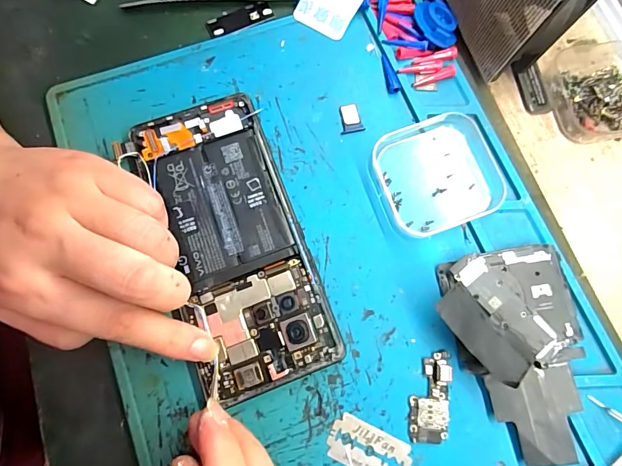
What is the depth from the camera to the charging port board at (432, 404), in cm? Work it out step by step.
Opposite edges: (433, 353), (426, 444)
Physical size across the line of sight: about 4.8 cm
Apparent size = sqrt((433 - 426)^2 + (444 - 353)^2) = 91 px
Focal length: about 390 px
Depth = focal length * physical size / apparent size = 390 * 4.8 / 91 = 20.6 cm
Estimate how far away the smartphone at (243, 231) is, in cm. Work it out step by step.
Opposite edges: (176, 111), (286, 382)
Physical size across the line of sight: about 16.1 cm
Apparent size = sqrt((286 - 176)^2 + (382 - 111)^2) = 292 px
Depth = focal length * physical size / apparent size = 390 * 16.1 / 292 = 21.5 cm
